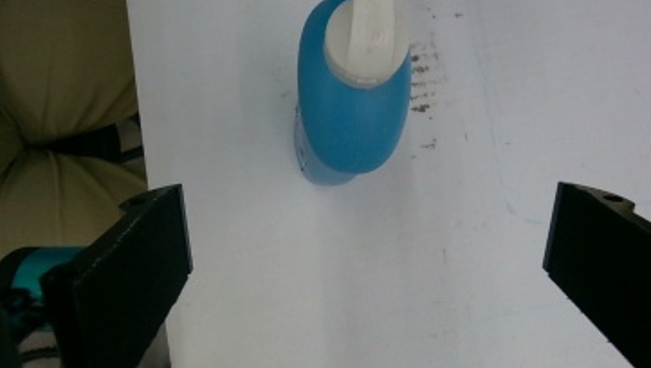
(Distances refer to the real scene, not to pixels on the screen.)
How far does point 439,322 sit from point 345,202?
0.129 m

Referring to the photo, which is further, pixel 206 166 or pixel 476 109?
pixel 476 109

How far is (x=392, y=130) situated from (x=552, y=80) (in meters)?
0.265

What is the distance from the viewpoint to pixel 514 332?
0.341 metres

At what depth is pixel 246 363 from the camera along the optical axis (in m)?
0.319

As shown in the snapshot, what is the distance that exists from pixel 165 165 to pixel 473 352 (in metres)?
0.304

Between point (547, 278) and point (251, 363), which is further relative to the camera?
point (547, 278)

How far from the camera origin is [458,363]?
33.5 centimetres

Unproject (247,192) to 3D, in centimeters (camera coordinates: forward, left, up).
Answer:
(32.7, 6.5, -0.7)

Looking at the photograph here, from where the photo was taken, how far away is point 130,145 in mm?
823

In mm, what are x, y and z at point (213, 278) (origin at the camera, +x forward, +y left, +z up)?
(320, 91, -77)

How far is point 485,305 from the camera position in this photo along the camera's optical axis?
1.116ft

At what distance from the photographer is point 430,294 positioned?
0.336m

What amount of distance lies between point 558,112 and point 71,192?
51.4 centimetres

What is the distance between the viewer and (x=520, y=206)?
349 mm

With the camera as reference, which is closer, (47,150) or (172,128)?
(172,128)

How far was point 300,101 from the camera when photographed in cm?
18.3

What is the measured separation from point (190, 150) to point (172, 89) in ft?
0.179

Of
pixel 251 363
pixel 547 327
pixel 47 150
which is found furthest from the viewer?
pixel 47 150

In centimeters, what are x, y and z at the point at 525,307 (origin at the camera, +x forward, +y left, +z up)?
(34.3, -17.4, -10.8)

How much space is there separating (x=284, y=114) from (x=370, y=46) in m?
0.198

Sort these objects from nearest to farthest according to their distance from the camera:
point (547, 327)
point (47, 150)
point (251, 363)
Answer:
point (251, 363), point (547, 327), point (47, 150)

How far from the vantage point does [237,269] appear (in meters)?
0.323
